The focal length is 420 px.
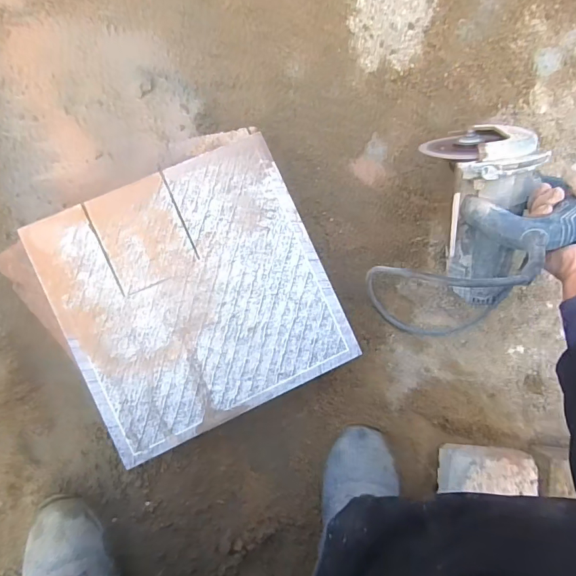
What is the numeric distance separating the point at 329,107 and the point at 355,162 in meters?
0.084

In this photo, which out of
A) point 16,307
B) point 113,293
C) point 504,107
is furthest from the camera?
point 504,107

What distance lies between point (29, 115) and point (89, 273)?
24.2 centimetres

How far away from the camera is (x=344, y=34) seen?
1.992 ft

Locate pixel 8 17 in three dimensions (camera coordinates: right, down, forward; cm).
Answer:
(-36.2, -35.0, 55.9)

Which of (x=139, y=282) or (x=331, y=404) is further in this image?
(x=331, y=404)

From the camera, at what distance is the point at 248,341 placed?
500mm

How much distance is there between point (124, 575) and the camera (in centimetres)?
52.2

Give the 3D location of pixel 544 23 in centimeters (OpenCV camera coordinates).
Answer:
(38.7, -39.8, 63.8)

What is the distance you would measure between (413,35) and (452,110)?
123 millimetres

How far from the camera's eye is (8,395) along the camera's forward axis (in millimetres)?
523

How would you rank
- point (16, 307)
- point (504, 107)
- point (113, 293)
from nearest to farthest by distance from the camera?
point (113, 293) < point (16, 307) < point (504, 107)

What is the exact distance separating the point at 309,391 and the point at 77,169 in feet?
1.385

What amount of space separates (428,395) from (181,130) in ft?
1.624

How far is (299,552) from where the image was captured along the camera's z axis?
1.842ft

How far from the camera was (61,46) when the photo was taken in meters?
0.564

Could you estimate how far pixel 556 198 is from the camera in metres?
0.405

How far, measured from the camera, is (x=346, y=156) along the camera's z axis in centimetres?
60.1

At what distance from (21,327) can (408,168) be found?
55.8cm

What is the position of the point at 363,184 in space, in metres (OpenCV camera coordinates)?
(0.107, -0.147, 0.601)

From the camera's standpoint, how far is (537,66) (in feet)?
2.077

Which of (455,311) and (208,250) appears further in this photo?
(455,311)

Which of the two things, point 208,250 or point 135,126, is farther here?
point 135,126
